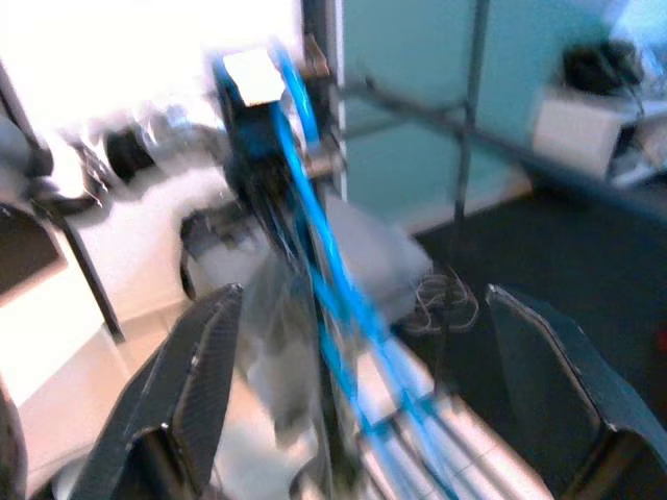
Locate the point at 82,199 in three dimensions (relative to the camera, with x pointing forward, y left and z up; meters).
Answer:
(0.389, 0.231, 0.039)

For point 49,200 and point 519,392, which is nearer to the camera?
point 519,392

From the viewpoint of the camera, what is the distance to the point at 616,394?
6.9 cm

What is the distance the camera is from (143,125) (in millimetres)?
384

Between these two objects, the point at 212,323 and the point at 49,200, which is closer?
the point at 212,323

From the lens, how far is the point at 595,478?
71mm

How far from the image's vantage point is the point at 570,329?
0.277 ft

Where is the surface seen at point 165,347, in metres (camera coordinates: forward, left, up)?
(0.083, 0.033, -0.021)

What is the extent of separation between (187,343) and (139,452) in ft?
0.072

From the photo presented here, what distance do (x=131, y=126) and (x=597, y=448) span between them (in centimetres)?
41.6

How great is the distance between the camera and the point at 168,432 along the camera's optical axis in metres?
0.067

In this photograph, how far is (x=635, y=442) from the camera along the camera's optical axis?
0.065 meters

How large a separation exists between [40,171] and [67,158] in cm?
2.4

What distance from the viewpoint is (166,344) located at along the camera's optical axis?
8.4 cm

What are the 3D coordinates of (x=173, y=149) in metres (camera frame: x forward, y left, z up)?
(0.388, 0.146, 0.085)

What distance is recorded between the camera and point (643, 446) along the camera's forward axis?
6.4cm

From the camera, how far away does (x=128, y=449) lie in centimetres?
6.3

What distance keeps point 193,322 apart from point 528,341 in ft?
0.236
